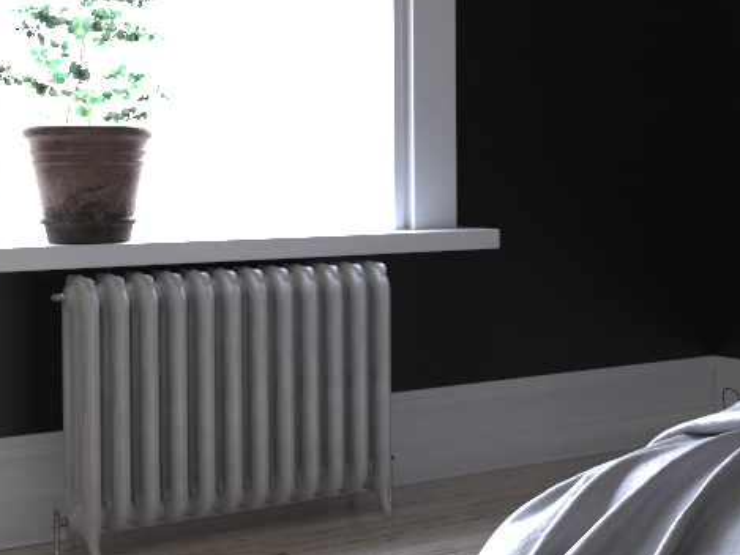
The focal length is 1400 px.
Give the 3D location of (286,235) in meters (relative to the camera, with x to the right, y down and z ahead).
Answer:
(-0.27, -0.14, 4.53)

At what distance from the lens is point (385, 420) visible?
457 centimetres

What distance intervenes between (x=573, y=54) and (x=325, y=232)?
4.36 feet

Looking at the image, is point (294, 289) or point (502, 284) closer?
point (294, 289)

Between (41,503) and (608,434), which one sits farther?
(608,434)

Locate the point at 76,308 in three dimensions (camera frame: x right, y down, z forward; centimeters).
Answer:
(-83, 8, 412)

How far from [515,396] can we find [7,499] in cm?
188

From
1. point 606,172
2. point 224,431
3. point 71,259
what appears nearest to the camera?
point 71,259

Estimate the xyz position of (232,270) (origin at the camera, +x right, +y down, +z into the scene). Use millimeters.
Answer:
(-429, -25, 4483)

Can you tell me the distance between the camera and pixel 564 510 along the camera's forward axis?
7.59 ft

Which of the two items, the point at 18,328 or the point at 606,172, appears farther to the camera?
the point at 606,172

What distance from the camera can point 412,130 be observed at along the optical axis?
484 centimetres

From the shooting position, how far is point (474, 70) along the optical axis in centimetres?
512

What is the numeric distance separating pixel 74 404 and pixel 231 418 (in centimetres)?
46

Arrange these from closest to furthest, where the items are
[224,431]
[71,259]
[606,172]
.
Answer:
[71,259], [224,431], [606,172]

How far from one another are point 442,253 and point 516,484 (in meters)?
0.87

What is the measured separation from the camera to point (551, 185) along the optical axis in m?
5.33

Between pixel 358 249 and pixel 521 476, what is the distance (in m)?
1.14

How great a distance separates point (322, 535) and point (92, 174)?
1302mm

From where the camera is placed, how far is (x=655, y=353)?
5650mm

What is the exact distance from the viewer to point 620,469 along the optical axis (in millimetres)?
2381

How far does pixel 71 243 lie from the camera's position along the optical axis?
4.15 meters

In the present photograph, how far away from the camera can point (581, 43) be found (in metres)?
5.36
